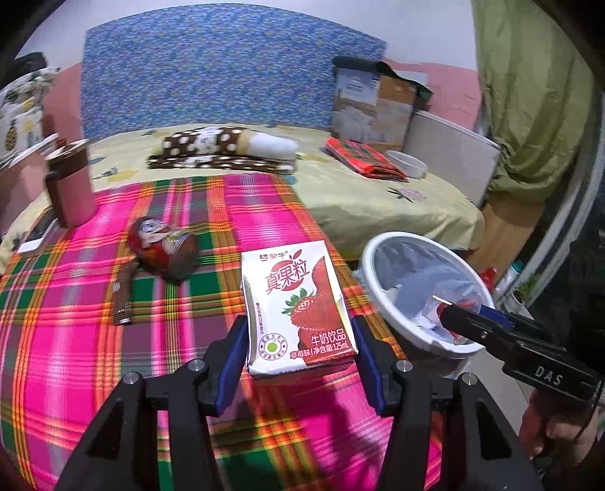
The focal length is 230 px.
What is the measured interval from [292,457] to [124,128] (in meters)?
1.576

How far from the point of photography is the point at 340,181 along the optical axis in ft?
2.412

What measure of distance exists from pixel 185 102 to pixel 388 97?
1.107 metres

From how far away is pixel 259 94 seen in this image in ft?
3.614

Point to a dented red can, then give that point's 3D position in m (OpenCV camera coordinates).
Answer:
(163, 246), at (-0.136, -0.015, 0.205)

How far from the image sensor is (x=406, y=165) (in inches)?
39.08

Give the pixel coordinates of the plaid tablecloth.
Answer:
(76, 340)

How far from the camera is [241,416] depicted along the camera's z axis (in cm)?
14.3

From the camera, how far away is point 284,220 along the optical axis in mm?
355

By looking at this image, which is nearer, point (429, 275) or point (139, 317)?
point (139, 317)

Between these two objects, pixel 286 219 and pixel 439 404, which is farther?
pixel 286 219

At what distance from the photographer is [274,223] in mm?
341

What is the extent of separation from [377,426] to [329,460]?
0.050 meters

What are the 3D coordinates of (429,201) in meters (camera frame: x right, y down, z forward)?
(0.508, -0.230, 0.788)

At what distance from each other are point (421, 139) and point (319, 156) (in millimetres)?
719

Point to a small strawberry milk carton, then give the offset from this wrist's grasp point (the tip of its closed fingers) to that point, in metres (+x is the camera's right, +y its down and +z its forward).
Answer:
[299,302], offset (0.000, -0.015, -0.019)

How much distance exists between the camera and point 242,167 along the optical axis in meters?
0.671

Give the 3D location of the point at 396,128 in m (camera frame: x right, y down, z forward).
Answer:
(0.555, -0.756, 1.090)

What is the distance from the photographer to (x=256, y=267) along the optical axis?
4.89 inches

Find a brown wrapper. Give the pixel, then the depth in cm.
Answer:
[123, 298], 18.5 cm

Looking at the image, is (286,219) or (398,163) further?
(398,163)
